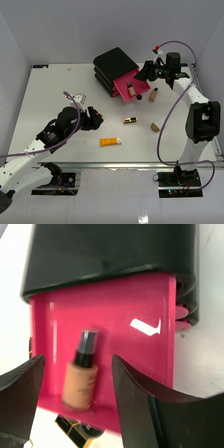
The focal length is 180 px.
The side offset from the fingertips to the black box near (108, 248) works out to 2.9 cm right.
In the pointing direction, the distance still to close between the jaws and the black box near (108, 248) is 10.1 cm.
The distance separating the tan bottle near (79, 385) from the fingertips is 7.6 cm.
